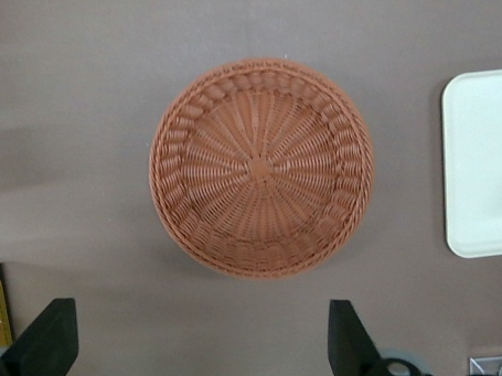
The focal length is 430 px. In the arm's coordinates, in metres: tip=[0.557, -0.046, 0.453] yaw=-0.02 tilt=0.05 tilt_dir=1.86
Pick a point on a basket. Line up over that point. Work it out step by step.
Basket: pixel (260, 167)
Spot straight below the gripper: (232, 168)
Offset right in the picture ≈ 0.041 m
Offset up in the picture ≈ 0.002 m
Picture right, in the arm's axes = (cos(yaw), sin(yaw)) = (cos(-0.02), sin(-0.02)) = (1.000, -0.020)
Picture up, in the arm's axes = (-sin(yaw), cos(yaw)) = (0.020, 1.000)
Move = offset right × picture right + offset up × picture up = 0.041 × (1.000, -0.020) + 0.002 × (0.020, 1.000) = (0.041, 0.001) m
Goal = tip + move = (0.557, -0.046) + (0.041, 0.001) = (0.598, -0.045) m
Length of the move = √(0.041² + 0.001²) = 0.041 m
Already lined up (within 0.02 m)? 0.041 ≥ 0.02, so no
